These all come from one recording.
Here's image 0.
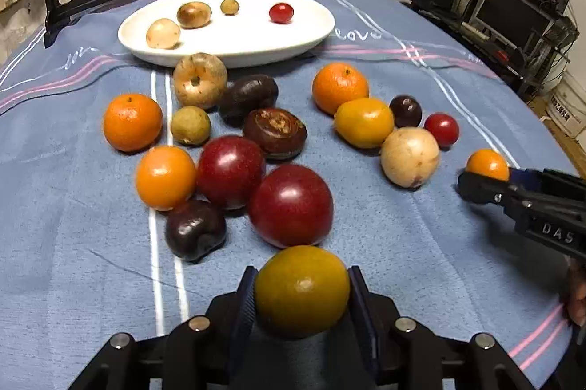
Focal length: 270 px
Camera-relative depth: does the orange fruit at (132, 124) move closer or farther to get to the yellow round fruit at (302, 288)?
closer
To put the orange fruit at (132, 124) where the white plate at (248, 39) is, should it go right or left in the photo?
right
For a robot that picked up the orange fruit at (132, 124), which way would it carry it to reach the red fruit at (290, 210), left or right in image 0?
right
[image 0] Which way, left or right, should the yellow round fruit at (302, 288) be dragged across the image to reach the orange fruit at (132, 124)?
left
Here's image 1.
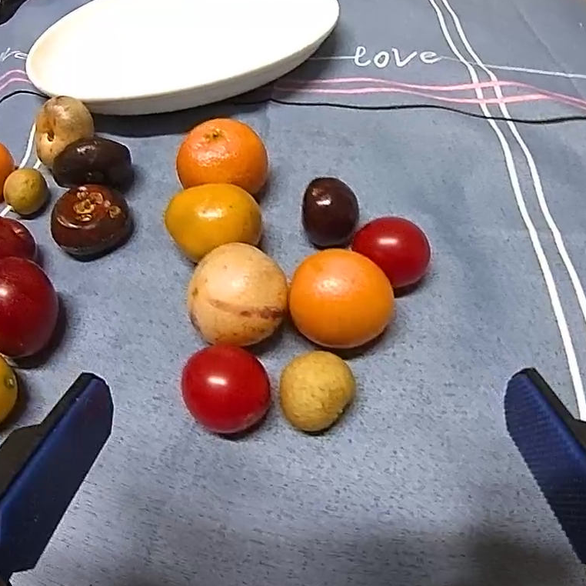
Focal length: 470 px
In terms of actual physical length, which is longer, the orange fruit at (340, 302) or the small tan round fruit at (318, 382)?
orange fruit
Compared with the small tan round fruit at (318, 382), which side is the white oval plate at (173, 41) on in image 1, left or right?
left
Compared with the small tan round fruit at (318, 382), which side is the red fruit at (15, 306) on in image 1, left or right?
left
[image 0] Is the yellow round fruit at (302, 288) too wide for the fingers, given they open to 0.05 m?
no
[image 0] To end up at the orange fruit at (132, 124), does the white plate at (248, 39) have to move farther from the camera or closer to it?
closer
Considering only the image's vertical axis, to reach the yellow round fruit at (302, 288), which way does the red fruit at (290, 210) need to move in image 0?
down
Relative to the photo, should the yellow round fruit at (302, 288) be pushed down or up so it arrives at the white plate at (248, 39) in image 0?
up
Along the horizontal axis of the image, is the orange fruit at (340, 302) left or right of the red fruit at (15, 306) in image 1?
right
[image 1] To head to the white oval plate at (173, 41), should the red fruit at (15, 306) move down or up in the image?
up
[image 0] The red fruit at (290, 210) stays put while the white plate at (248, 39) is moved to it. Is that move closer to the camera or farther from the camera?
closer
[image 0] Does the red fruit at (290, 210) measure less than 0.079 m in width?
yes
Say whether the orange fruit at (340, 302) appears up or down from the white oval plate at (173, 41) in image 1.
down
